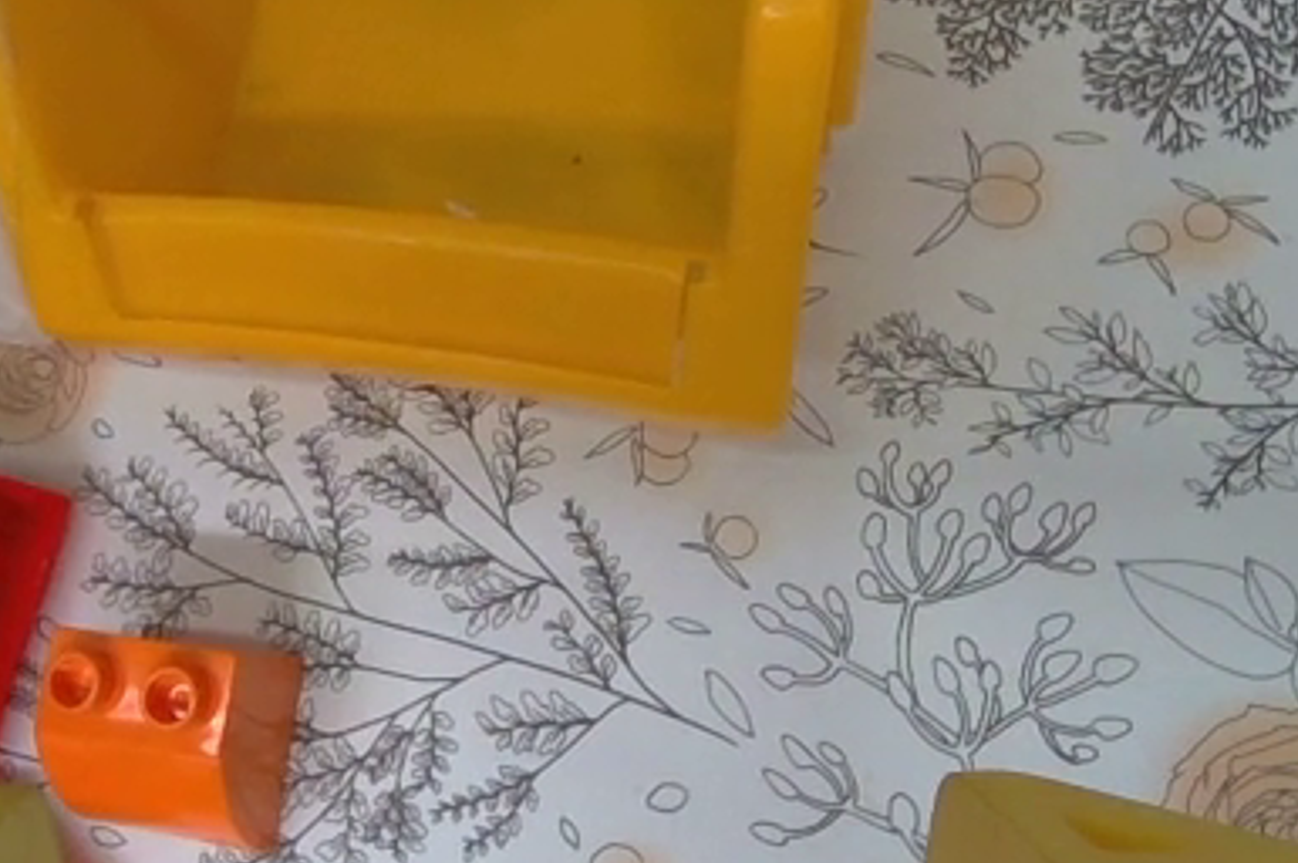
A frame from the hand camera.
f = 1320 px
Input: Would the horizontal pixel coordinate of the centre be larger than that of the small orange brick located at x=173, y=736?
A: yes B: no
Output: A
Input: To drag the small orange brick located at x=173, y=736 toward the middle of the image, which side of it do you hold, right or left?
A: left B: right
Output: B
